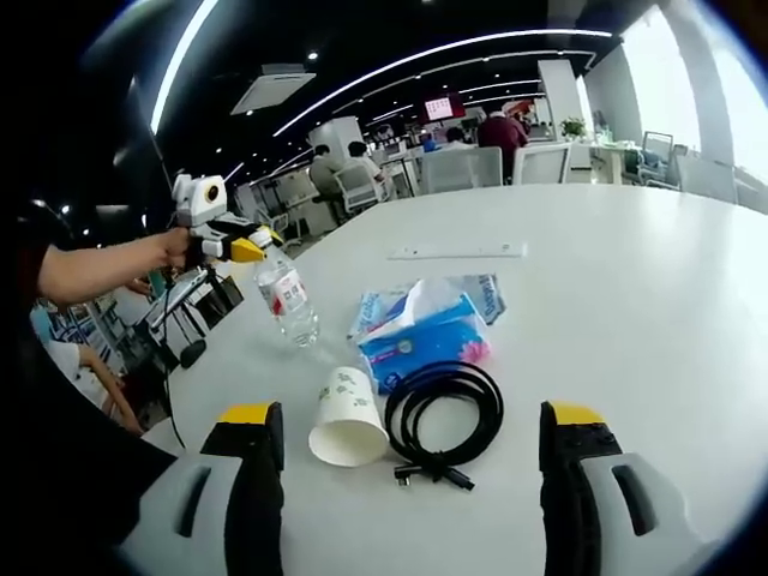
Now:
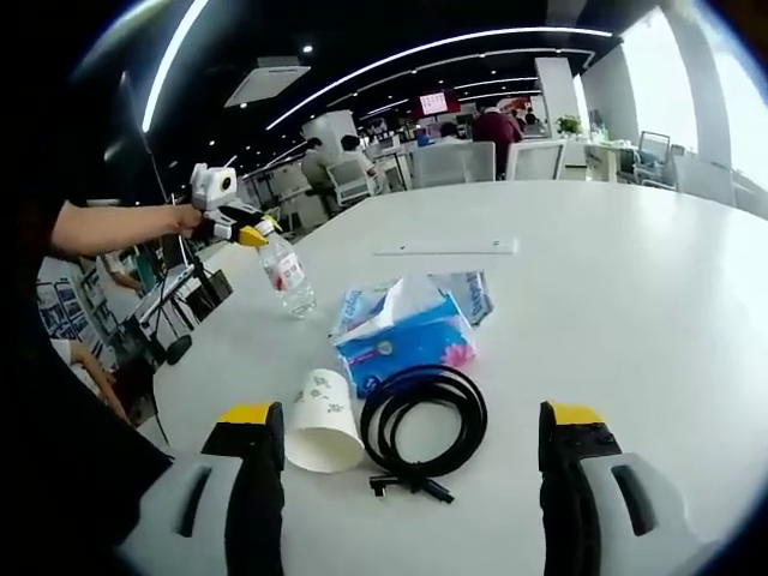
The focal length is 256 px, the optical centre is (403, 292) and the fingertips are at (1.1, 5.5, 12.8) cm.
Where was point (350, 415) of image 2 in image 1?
[375, 408]
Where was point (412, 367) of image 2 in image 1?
[431, 364]
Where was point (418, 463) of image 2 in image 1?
[439, 453]
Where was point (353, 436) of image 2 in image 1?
[379, 427]
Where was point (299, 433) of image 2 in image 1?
[326, 427]
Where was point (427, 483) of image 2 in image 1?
[449, 471]
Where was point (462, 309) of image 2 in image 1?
[478, 308]
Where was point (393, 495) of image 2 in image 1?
[416, 483]
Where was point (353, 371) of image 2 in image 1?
[375, 368]
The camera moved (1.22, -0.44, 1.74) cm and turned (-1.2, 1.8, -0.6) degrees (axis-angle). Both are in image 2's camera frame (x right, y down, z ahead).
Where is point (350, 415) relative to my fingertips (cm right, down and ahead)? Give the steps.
In image 1: (375, 408)
Lens distortion: too large to triangulate
Depth ~ 20.3 cm
Right of the camera ~ -4.7 cm
Down from the camera ~ 10.8 cm
From the fingertips = (right, down, depth) - fingertips = (-4.7, 10.8, 20.3) - (1.1, 5.5, 12.8) = (-5.8, 5.3, 7.5) cm
Would closing now pinch that exact spot? no
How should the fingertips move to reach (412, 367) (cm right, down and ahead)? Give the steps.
In image 1: (431, 364)
Lens distortion: too large to triangulate
Depth ~ 24.3 cm
Right of the camera ~ 0.8 cm
Down from the camera ~ 7.4 cm
From the fingertips = (right, down, depth) - fingertips = (0.8, 7.4, 24.3) - (1.1, 5.5, 12.8) = (-0.3, 1.9, 11.5) cm
Would closing now pinch that exact spot? no
